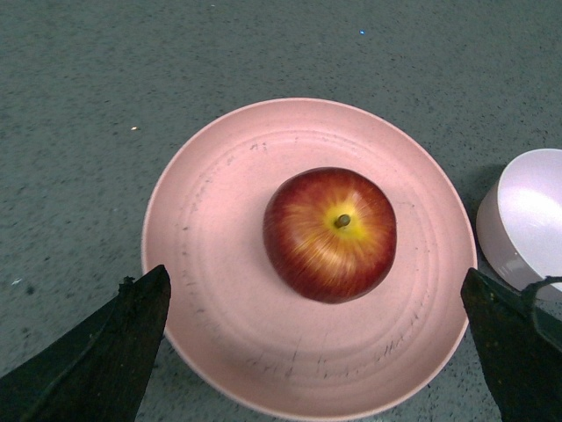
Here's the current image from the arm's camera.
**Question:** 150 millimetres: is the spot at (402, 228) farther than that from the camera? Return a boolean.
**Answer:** True

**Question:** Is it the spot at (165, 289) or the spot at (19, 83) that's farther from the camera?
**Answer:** The spot at (19, 83).

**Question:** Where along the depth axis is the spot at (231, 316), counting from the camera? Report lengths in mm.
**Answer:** Around 226 millimetres.

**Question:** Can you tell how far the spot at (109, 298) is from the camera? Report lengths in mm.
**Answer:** Around 228 millimetres.

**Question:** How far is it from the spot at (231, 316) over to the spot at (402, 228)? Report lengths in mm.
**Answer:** Around 141 millimetres.

